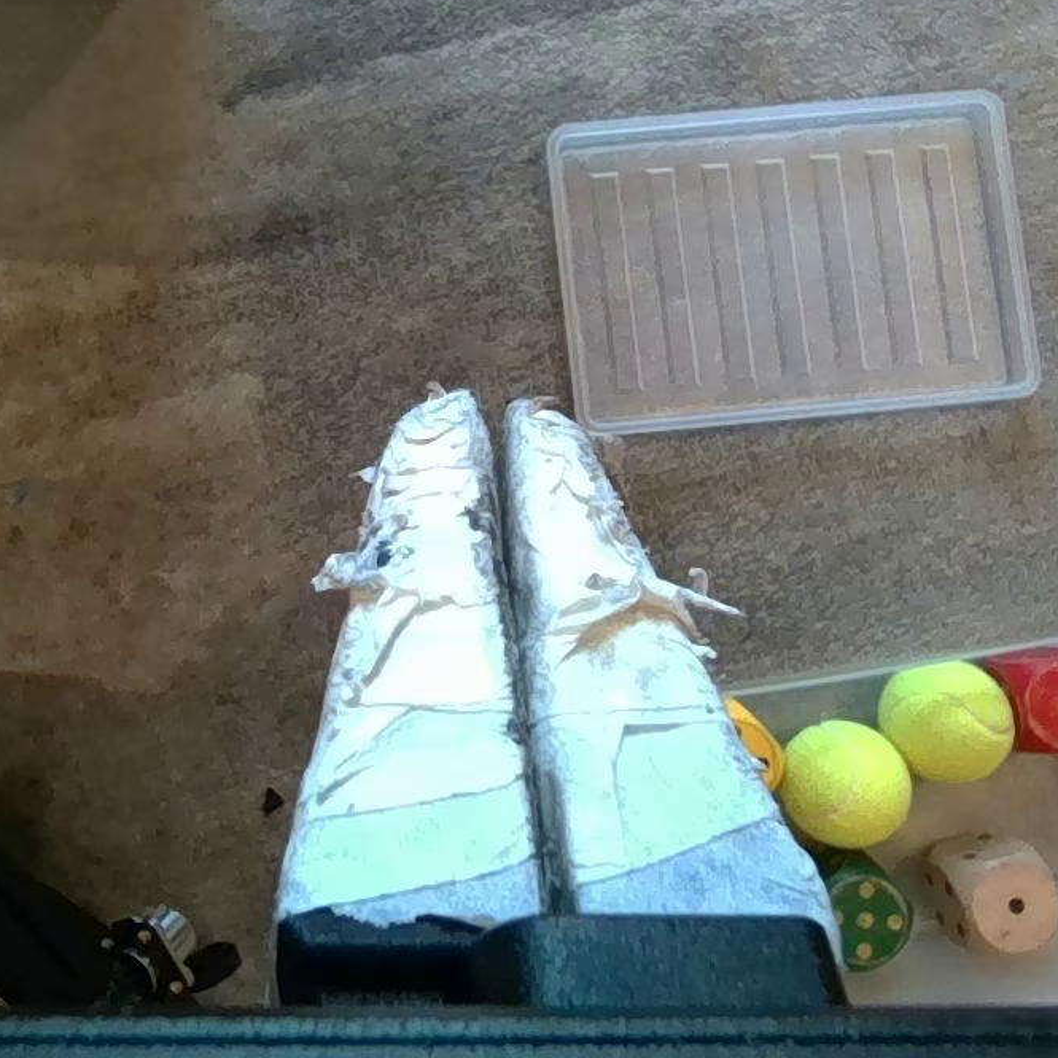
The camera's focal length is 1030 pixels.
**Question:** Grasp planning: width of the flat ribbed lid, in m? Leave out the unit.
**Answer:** 0.184

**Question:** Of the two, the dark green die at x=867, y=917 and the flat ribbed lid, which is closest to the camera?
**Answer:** dark green die

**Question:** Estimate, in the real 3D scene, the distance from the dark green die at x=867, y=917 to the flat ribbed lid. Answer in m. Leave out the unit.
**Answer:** 0.365

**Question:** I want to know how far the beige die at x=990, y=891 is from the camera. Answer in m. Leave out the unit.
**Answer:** 0.529

